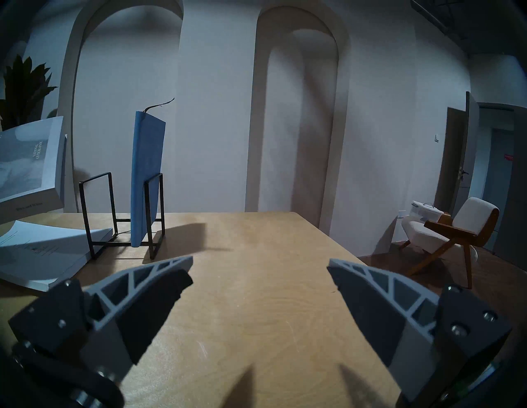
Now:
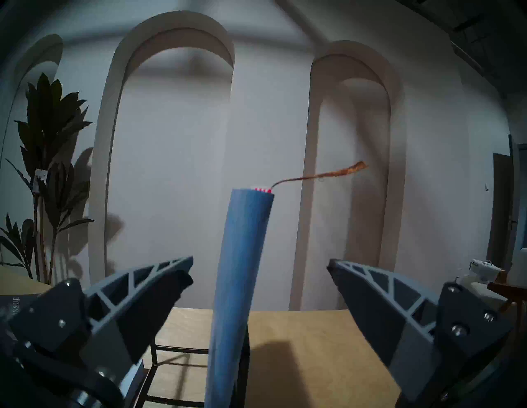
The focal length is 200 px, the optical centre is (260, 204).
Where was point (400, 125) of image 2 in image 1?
[345, 76]
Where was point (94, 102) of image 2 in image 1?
[56, 68]
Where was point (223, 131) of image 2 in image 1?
[175, 81]
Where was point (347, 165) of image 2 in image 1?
[294, 112]
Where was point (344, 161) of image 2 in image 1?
[291, 108]
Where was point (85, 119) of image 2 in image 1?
[49, 85]
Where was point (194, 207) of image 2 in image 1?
hidden
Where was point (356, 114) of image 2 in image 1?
[304, 64]
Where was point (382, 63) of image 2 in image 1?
[331, 15]
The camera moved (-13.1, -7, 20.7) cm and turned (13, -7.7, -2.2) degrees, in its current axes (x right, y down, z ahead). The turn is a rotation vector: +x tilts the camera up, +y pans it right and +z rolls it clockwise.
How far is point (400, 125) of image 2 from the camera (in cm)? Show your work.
In image 1: (345, 76)
Lens distortion: too large to triangulate
Estimated depth ≈ 140.9 cm
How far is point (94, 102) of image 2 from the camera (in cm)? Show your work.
In image 1: (56, 68)
Lens distortion: too large to triangulate
Estimated depth ≈ 103.5 cm
